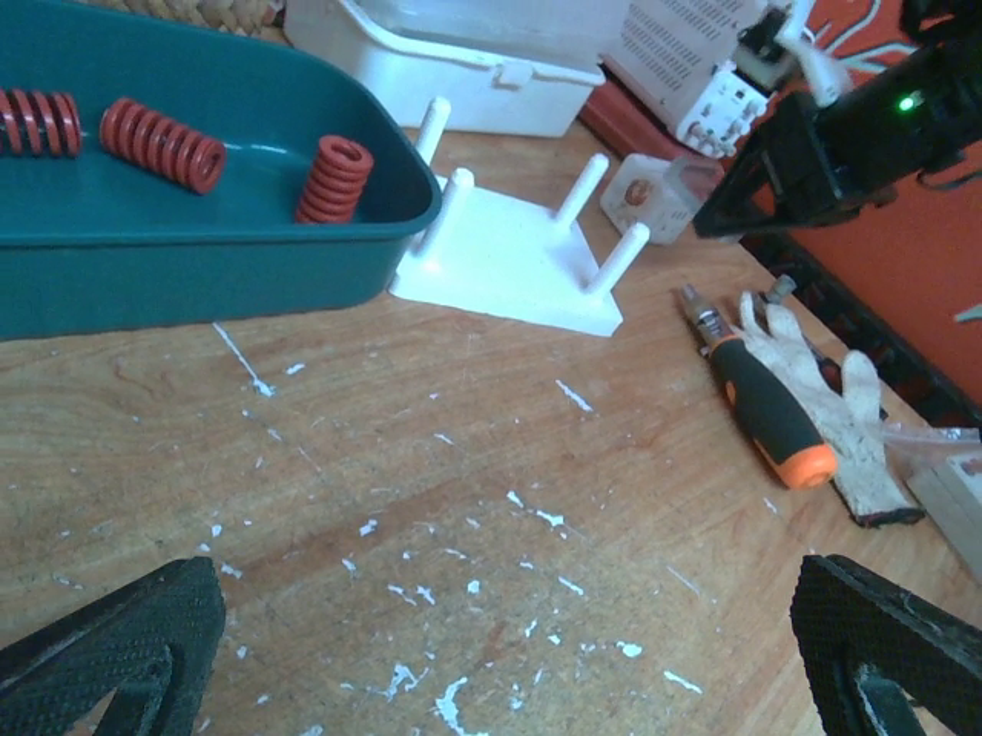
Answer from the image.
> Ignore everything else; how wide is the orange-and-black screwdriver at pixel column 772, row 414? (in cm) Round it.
3 centimetres
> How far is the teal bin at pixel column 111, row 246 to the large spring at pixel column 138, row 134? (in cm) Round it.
13 centimetres
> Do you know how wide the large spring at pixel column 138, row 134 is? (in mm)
28 millimetres
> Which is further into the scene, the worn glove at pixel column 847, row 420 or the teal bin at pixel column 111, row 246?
the worn glove
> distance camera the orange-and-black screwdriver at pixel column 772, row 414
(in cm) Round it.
38 centimetres
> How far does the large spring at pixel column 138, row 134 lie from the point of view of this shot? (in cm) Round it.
30 centimetres
